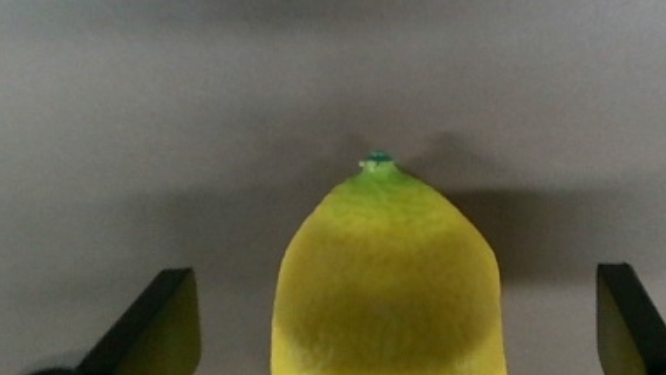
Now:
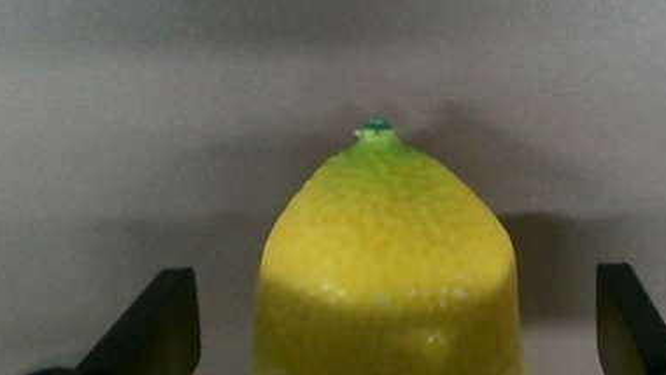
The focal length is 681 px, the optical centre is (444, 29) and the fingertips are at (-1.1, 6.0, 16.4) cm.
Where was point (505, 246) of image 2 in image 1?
[490, 262]
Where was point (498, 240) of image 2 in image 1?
[484, 258]
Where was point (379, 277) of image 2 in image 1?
[380, 290]
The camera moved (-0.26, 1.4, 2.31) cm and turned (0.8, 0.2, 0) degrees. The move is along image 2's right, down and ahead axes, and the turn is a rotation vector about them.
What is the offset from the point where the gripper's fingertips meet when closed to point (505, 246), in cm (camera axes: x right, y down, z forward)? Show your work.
Same point in image 1: (490, 262)
Lens distortion: small
With the camera's turn undone = (490, 262) rotated by (-0.8, -0.2, 0) degrees = (488, 273)
Parallax in y = 273 - 246 = 27 px
Pixels from centre = 273 - 29 = 244 px
Depth = (focal length * move down - pixels from centre * move ahead) / parallax = (681 * 1.4 - 244 * 2.31) / 27 = (953.4 - 563.64) / 27 = 389.76 / 27 = 14.4 cm
Right of the camera = (x - centre x) * depth / focal length = (505 - 444) * 14.4 / 681 = 1.3 cm
Down from the camera = (y - centre y) * depth / focal length = (246 - 29) * 14.4 / 681 = 4.6 cm
Offset = (right, down, depth) - fingertips = (1.3, 4.6, 14.4) - (-1.1, 6.0, 16.4) = (2.4, -1.4, -2.0) cm
Between the fingers? maybe
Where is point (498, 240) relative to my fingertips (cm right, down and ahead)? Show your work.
Same point in image 1: (484, 258)
Lens distortion: small
With the camera's turn undone = (484, 258) rotated by (-0.8, -0.2, 0) degrees = (482, 269)
Parallax in y = 269 - 240 = 29 px
Pixels from centre = 269 - 29 = 240 px
Depth = (focal length * move down - pixels from centre * move ahead) / parallax = (681 * 1.4 - 240 * 2.31) / 29 = (953.4 - 554.4) / 29 = 399 / 29 = 13.8 cm
Right of the camera = (x - centre x) * depth / focal length = (498 - 444) * 13.8 / 681 = 1.1 cm
Down from the camera = (y - centre y) * depth / focal length = (240 - 29) * 13.8 / 681 = 4.3 cm
Offset = (right, down, depth) - fingertips = (1.1, 4.3, 13.8) - (-1.1, 6.0, 16.4) = (2.2, -1.7, -2.6) cm
Between the fingers? no
